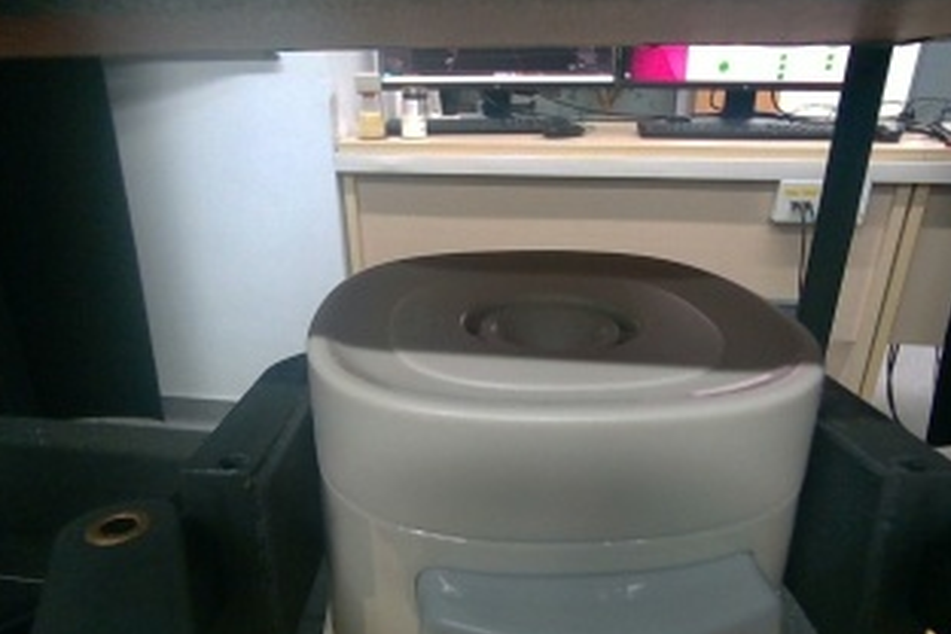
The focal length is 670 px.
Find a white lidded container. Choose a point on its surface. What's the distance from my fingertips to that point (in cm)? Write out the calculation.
Where the fingertips would meet: at (530, 389), depth ≈ 11.2 cm
White lidded container: at (562, 428), depth ≈ 5.9 cm
Ahead = object depth − fingertip depth = 5.9 − 11.2 = -5.3 cm
Right of the fingertips ≈ -0.1 cm
Down from the fingertips ≈ 0.0 cm
Distance = √(ahead² + right² + down²) = √((-5.3)² + (-0.1)² + 0.0²) = 5.3 cm
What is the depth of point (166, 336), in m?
1.678
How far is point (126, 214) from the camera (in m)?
1.370
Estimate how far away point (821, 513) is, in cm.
7.8
